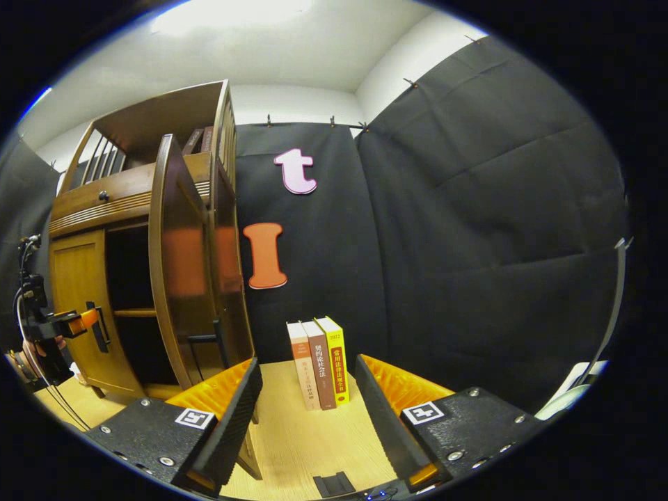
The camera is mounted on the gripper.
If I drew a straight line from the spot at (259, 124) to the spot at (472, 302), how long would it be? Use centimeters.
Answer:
approx. 143.6 cm
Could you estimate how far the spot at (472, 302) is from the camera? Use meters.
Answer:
approx. 0.653 m
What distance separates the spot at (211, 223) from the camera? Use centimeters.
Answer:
approx. 39.4 cm
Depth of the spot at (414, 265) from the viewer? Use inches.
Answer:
approx. 35.8 in
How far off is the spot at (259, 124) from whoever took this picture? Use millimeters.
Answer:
approx. 1054 mm
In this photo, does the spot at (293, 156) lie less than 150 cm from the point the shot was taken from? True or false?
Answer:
true
